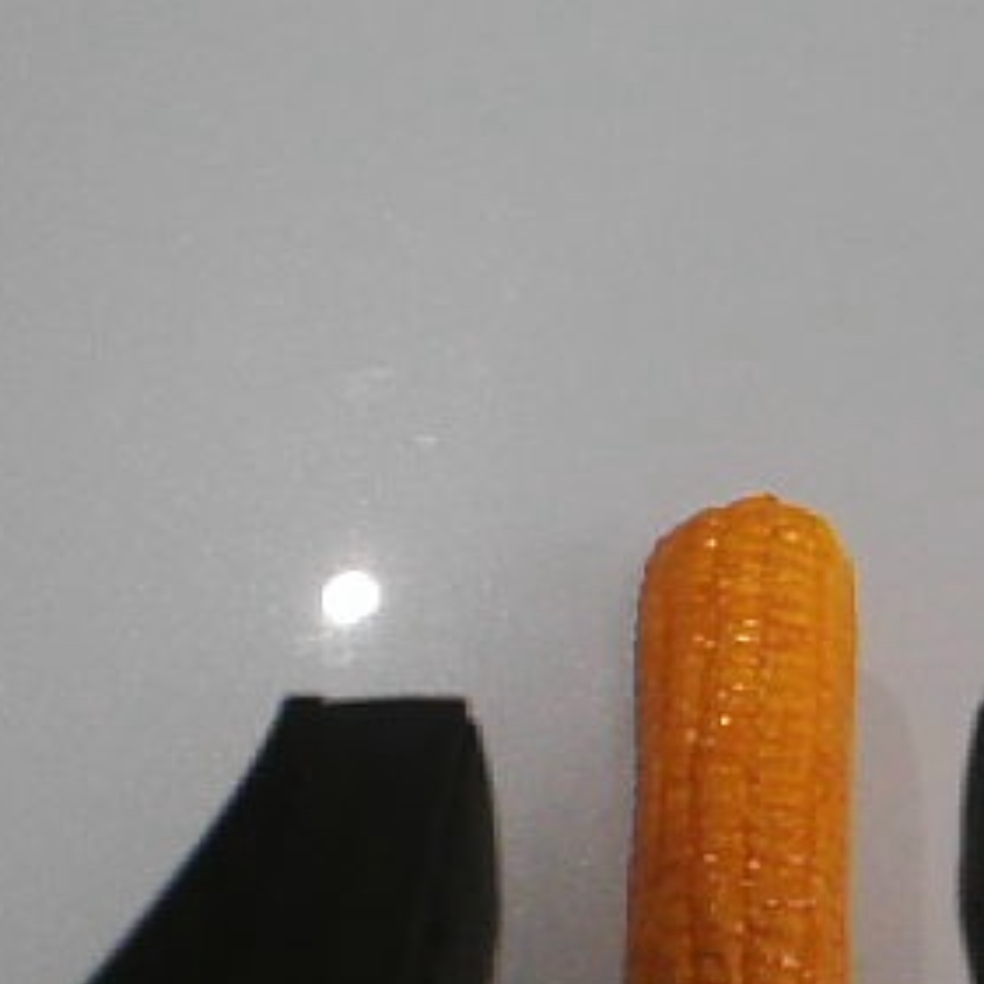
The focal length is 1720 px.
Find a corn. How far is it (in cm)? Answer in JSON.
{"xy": [747, 642], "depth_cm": 32.2}
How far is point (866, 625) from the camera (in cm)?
37.2
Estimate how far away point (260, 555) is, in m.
0.390
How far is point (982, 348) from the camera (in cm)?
41.7
